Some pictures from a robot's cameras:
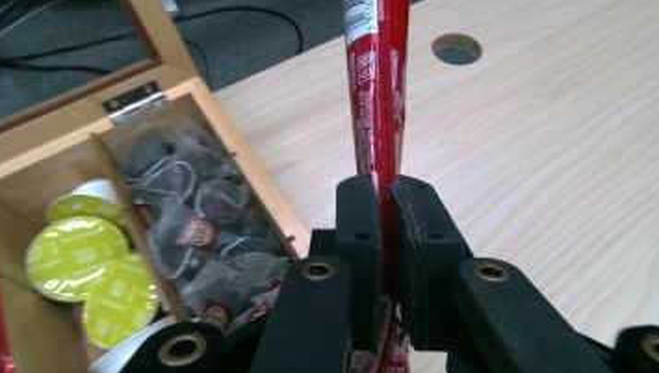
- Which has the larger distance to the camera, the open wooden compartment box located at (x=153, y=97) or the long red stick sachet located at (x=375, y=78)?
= open wooden compartment box
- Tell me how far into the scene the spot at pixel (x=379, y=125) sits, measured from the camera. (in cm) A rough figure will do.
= 11
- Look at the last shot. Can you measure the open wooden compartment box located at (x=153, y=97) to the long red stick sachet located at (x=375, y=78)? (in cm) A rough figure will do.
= 22
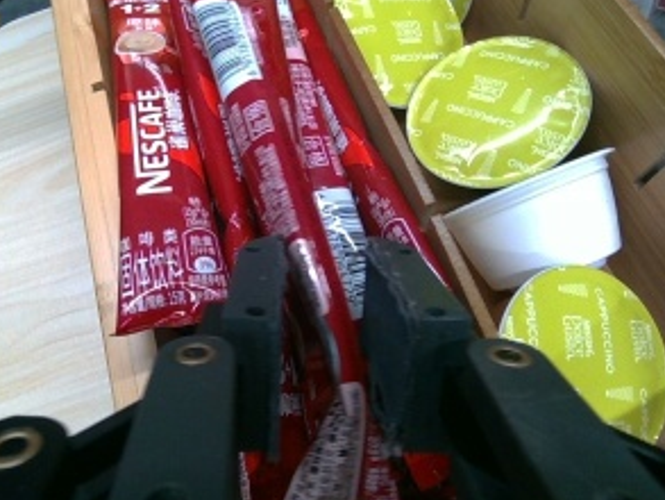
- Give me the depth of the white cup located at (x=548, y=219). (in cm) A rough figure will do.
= 14
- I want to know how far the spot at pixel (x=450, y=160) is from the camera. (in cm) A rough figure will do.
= 16
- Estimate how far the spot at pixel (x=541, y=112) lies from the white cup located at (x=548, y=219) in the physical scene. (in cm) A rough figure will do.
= 4
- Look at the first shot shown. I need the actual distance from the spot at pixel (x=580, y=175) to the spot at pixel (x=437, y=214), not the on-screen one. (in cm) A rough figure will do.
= 28
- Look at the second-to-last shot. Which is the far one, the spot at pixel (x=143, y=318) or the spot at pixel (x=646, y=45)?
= spot at pixel (x=646, y=45)
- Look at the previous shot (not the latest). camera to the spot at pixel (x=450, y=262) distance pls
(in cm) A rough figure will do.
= 8
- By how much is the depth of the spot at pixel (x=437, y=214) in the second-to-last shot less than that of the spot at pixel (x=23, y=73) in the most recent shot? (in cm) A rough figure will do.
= 15
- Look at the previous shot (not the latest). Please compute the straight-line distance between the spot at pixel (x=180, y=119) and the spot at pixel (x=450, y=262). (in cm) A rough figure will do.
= 25
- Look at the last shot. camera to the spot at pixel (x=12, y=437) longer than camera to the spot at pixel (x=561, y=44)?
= Nope.
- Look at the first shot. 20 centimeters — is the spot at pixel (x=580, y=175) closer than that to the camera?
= Nope.
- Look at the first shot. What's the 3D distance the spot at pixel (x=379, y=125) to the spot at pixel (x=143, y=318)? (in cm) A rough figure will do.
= 19
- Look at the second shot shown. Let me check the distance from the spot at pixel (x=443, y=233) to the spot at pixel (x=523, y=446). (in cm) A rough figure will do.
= 6
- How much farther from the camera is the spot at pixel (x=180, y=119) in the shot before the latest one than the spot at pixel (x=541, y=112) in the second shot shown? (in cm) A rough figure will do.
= 13
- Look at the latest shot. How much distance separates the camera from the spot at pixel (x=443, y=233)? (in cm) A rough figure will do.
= 11
